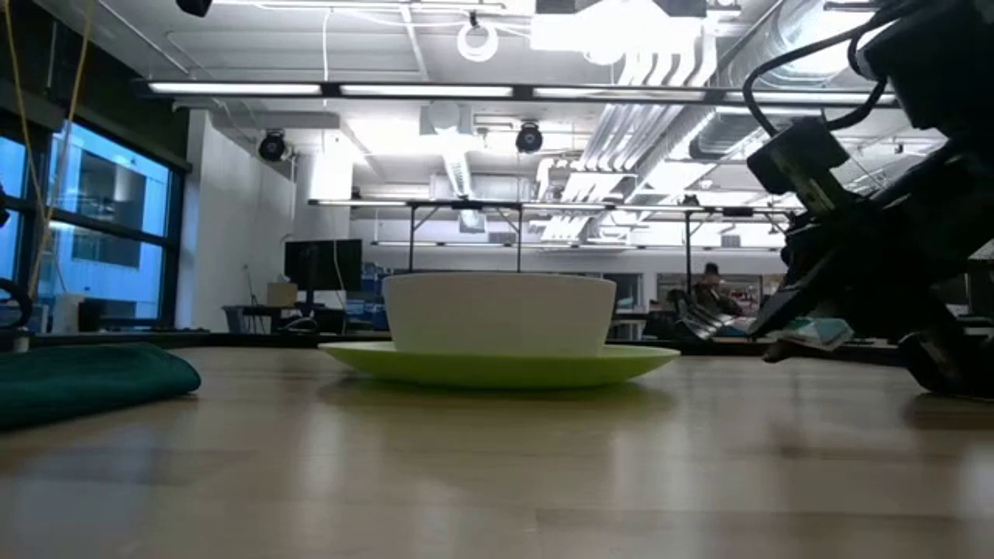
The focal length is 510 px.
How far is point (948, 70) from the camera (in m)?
0.273
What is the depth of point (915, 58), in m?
0.280
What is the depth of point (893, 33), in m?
0.292
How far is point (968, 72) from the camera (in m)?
0.270
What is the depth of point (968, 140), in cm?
29.0
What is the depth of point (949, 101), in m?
0.280
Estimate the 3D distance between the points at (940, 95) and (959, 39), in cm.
2.9
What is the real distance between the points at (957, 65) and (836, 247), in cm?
11.3
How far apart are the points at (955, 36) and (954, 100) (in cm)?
3.3
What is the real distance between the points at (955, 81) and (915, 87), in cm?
1.8
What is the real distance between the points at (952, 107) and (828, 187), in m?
0.074
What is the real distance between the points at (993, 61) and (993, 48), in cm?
0.6
